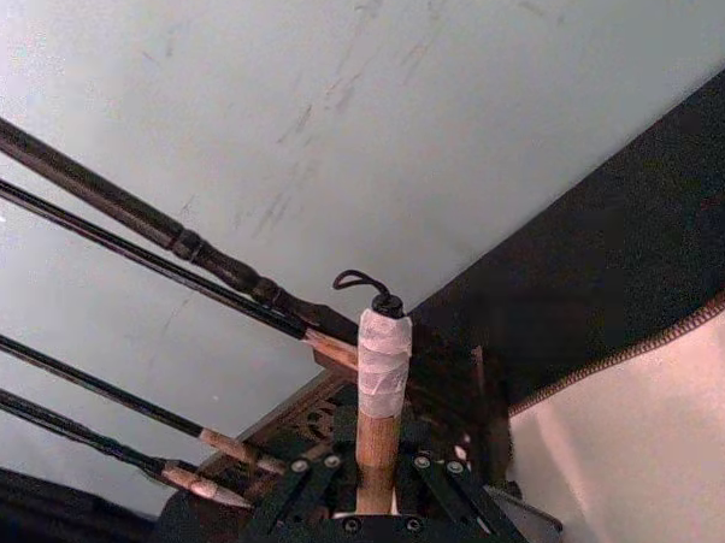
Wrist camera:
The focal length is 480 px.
How far are the spot at x=484, y=418 and the spot at x=263, y=66 from each other, in inches?
Approximately 10.2 inches
I need to know which of the spot at x=263, y=66 and the spot at x=265, y=313 is farther from the camera.
The spot at x=263, y=66
Estimate how far from the lens the spot at x=484, y=418 is. (in inches)
Approximately 10.3 inches
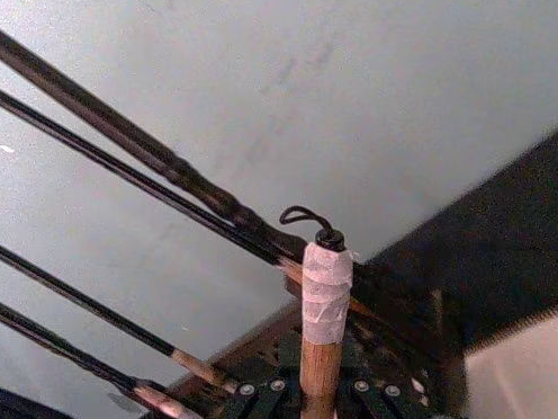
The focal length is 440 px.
How far are the spot at x=297, y=269 and the spot at x=371, y=181 from each other, in inches?
Approximately 7.5 inches
I need to know which of the spot at x=348, y=366 and the spot at x=381, y=178 is farther from the camera.
The spot at x=381, y=178
Estimate how far from the lens the spot at x=515, y=318 is. (in inches)
Approximately 9.9 inches
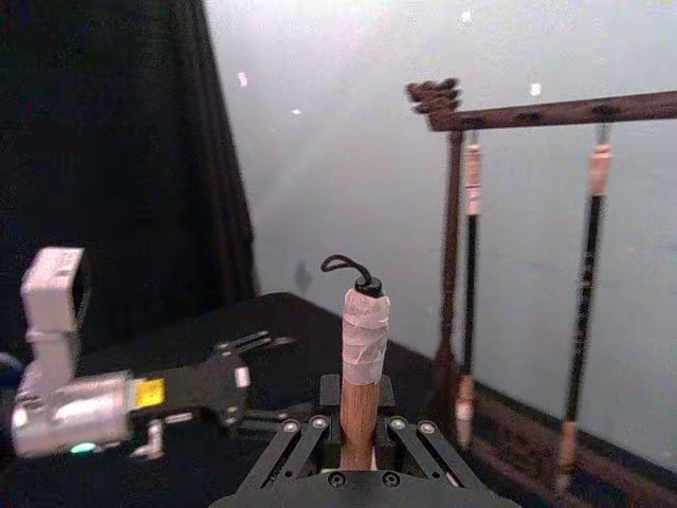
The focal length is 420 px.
How far are the spot at x=21, y=391 and the spot at x=223, y=126 from each other, in inches?
Approximately 28.8 inches
I need to know which of the spot at x=598, y=55 and the spot at x=75, y=116 is farther from the camera.
The spot at x=75, y=116
Estimate how far from the lens the spot at x=223, y=126 is. (in inches)
Approximately 36.5 inches
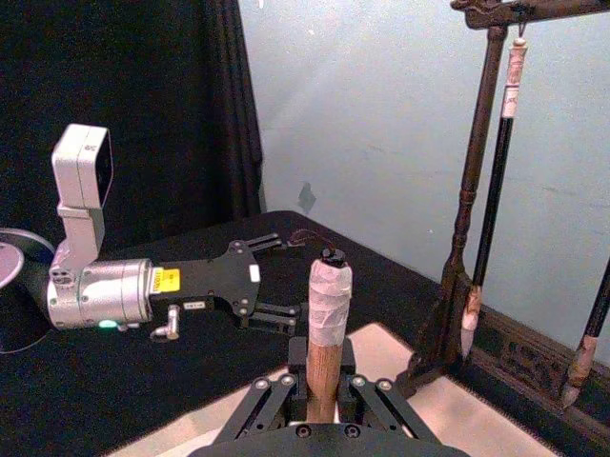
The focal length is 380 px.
How far are the spot at x=71, y=313 and the spot at x=488, y=114 from each other, in inches?
Approximately 14.4 inches
I need to know which of the spot at x=488, y=114 and the spot at x=414, y=72 is farther from the camera.
The spot at x=414, y=72
Estimate how far from the lens the spot at x=441, y=244 is. (in inches)
Approximately 21.7 inches
